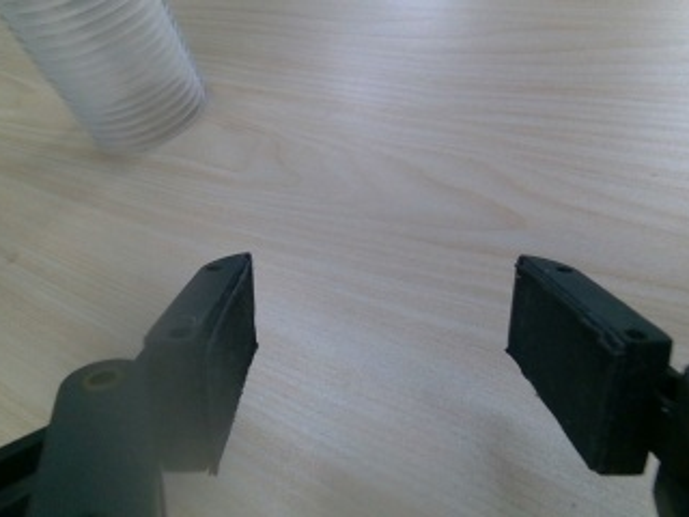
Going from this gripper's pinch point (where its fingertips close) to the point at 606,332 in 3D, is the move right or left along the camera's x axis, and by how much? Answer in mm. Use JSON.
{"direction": "right", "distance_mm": 32}

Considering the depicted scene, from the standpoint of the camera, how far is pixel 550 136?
196 millimetres

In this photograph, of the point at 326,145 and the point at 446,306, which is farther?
the point at 326,145

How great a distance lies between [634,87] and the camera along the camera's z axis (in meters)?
0.205

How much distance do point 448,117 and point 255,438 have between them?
0.158m

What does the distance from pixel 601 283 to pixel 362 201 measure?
0.302ft

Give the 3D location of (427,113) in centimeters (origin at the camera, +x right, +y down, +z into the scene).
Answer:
(3.9, -6.8, 21.9)

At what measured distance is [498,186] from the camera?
0.606 feet

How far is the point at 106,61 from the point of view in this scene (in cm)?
20.9

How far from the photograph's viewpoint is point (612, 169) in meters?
0.179

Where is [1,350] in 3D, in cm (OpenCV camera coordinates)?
(-13.5, 3.6, 18.2)

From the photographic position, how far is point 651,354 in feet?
0.225

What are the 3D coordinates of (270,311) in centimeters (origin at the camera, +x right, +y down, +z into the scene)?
(-2.7, 1.9, 16.9)

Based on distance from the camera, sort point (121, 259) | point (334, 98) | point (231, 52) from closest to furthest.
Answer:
point (121, 259) → point (334, 98) → point (231, 52)

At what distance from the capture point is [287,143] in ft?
0.738

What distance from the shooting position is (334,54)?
0.871ft

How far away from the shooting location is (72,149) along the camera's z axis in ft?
0.847

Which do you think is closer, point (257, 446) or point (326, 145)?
point (257, 446)

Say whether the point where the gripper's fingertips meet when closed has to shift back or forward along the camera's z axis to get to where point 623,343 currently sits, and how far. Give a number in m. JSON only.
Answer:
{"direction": "back", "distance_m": 0.044}

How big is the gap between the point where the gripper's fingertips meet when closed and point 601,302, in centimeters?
4.8

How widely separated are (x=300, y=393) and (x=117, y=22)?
0.179m

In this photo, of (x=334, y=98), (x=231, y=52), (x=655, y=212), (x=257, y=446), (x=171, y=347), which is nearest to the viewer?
(x=171, y=347)

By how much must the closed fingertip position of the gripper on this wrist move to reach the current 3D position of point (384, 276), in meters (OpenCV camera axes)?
(0.006, 0.000, 0.057)

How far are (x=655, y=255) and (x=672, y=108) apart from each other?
7.8cm

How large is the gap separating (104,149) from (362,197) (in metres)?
0.150

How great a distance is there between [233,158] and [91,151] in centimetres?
9.0

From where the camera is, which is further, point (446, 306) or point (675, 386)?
point (446, 306)
